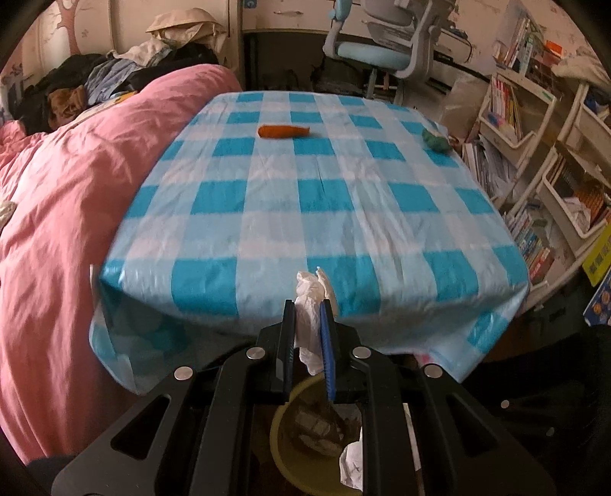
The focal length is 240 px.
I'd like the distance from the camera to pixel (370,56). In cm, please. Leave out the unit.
59.2
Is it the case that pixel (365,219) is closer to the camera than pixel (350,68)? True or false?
True
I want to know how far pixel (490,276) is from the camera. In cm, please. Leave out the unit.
19.2
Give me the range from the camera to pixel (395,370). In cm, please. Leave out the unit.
6.3
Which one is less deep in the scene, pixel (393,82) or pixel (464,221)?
pixel (464,221)
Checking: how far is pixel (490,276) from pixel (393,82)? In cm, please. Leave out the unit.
158.2
